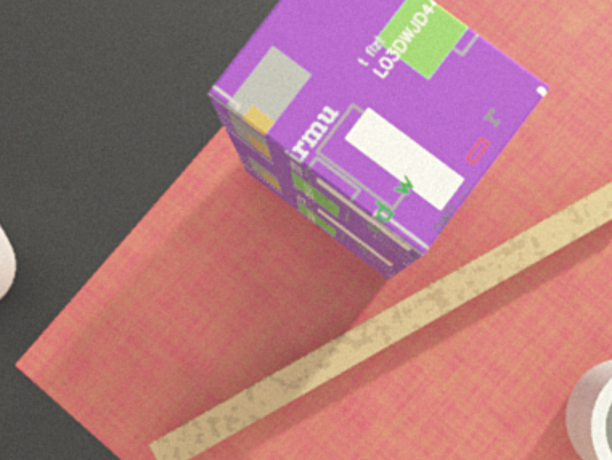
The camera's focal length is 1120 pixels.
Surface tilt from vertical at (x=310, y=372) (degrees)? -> 90
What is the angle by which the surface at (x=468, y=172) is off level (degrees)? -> 1
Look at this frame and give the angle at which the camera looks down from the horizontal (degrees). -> 85
